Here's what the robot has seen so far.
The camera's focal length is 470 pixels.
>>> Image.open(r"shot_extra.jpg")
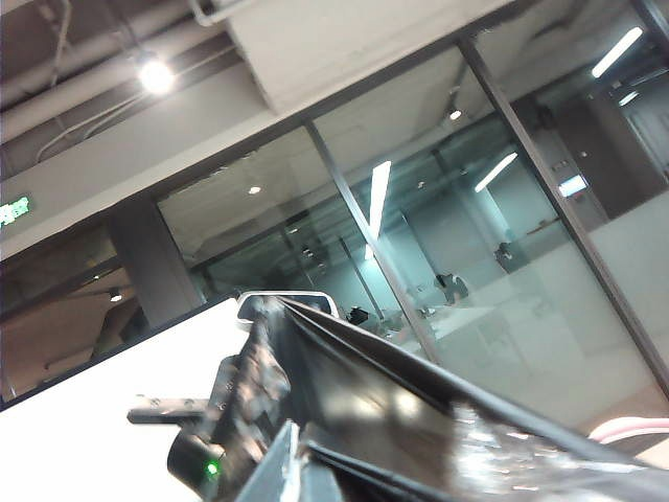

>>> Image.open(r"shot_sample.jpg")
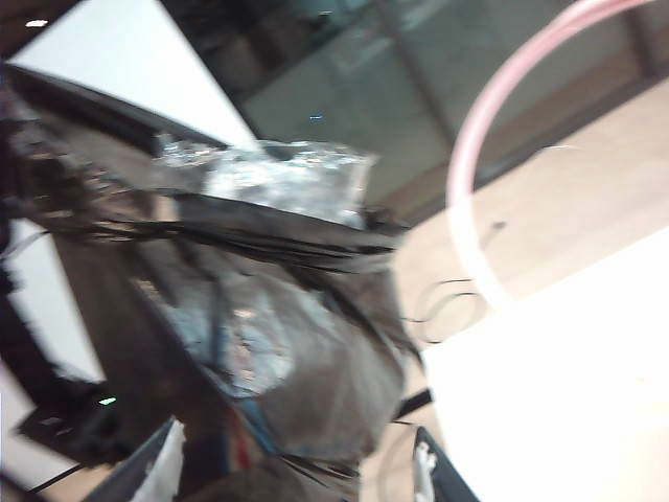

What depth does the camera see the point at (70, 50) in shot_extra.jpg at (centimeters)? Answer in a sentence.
In camera coordinates, the point at (70, 50) in shot_extra.jpg has a depth of 236 centimeters.
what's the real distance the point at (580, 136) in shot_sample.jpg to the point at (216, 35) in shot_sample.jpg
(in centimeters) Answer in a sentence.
The distance of the point at (580, 136) in shot_sample.jpg from the point at (216, 35) in shot_sample.jpg is about 204 centimeters.
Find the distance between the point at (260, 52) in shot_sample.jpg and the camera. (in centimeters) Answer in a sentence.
The range from the camera to the point at (260, 52) in shot_sample.jpg is 261 centimeters.
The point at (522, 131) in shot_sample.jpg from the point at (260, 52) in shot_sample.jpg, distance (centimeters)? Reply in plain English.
Straight-line distance, the point at (522, 131) in shot_sample.jpg to the point at (260, 52) in shot_sample.jpg: 153 centimeters.
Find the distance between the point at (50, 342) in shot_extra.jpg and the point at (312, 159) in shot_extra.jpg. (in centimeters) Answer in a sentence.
Measured point to point, the point at (50, 342) in shot_extra.jpg and the point at (312, 159) in shot_extra.jpg are 224 centimeters apart.
